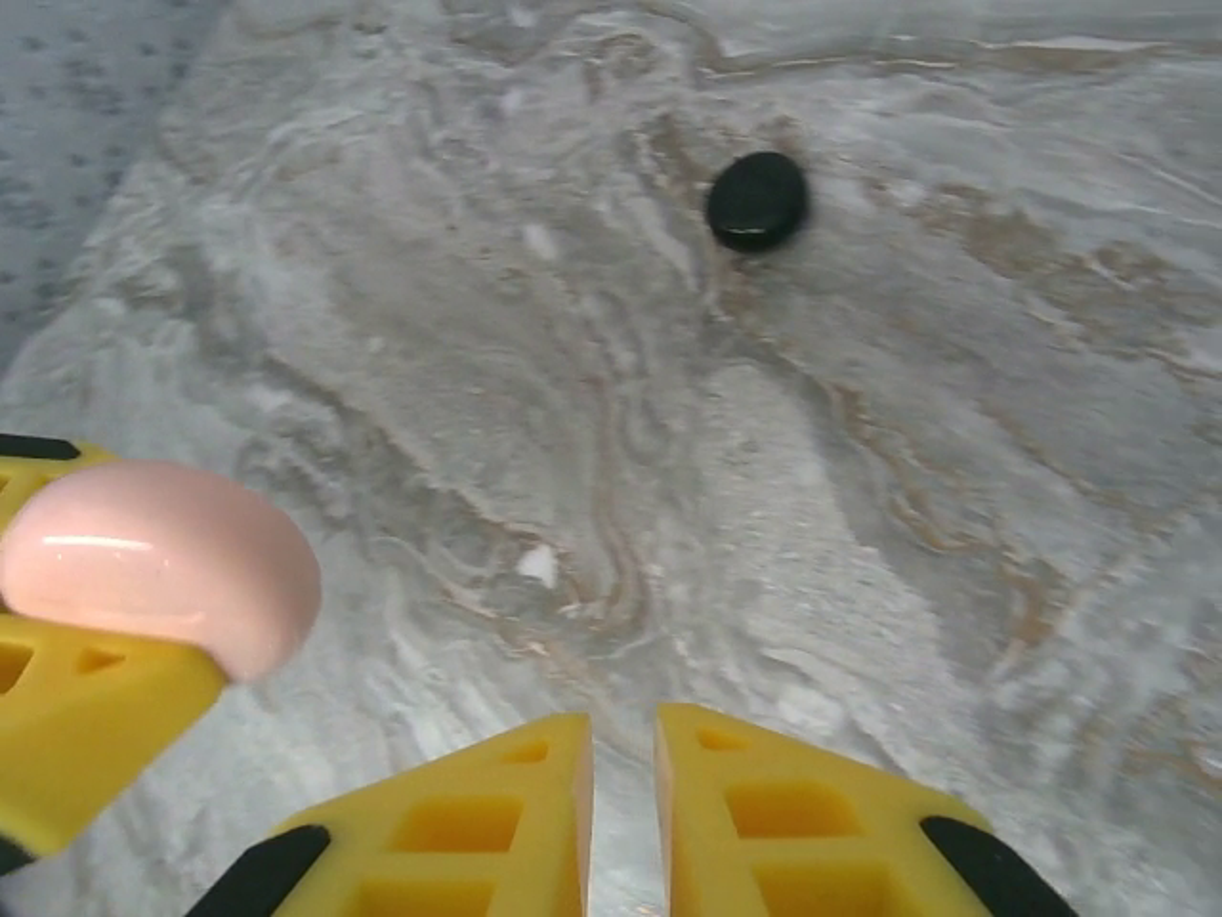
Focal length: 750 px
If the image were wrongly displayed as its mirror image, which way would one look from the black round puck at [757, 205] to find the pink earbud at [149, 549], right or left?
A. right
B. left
A. right
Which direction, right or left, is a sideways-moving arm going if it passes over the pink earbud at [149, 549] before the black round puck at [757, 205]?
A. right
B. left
A. right
